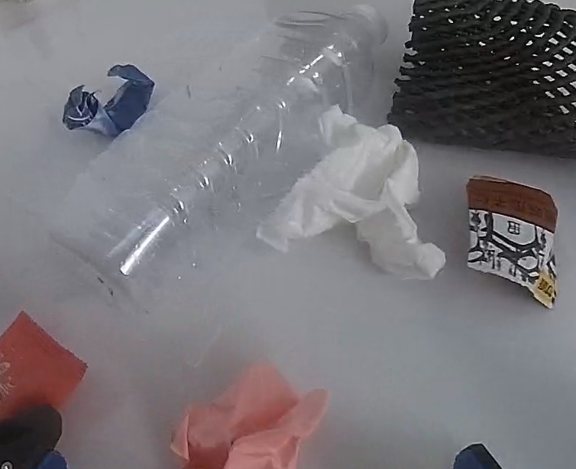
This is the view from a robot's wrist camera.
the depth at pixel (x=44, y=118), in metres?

approx. 0.298 meters

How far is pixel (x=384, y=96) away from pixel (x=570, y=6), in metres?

approx. 0.289 meters

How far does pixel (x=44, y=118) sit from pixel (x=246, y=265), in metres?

approx. 0.207 meters

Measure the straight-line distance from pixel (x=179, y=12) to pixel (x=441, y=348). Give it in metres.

approx. 0.351 meters

